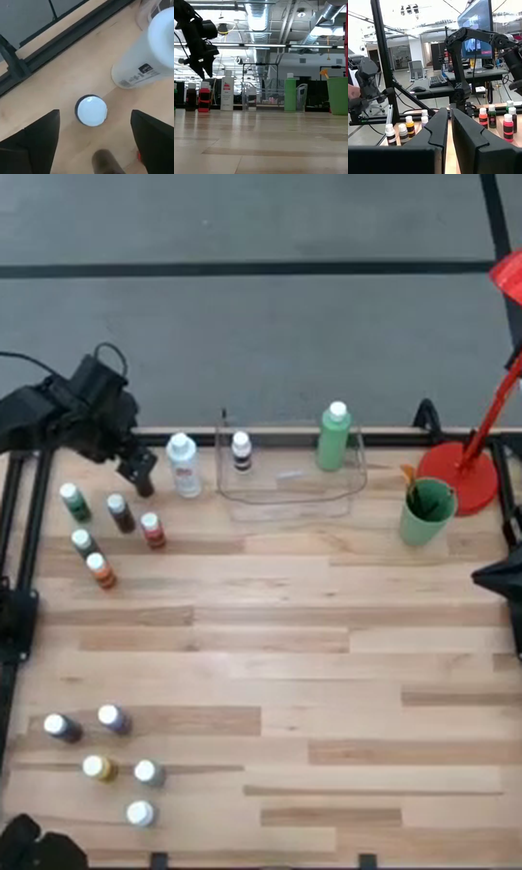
Move the end effector until it points at the black frame rail at x=26, y=63 — how far in each direction, sideways and vertical? In cm, please. Reply in plain English.
Answer:
Jog 9.5 cm left and 1.3 cm up.
Tell me how the hand must move, in its own frame, to be at the taller white bottle at x=171, y=44. In cm, please. Reply in plain English.
Answer:
Move 4.9 cm right, 4.8 cm up and 1.5 cm forward.
Along the line the hand is pointing, how far ahead of the fingertips does the black frame rail at x=26, y=63 lie? In cm, please. Reply in plain English.
Answer:
Something like 12.7 cm.
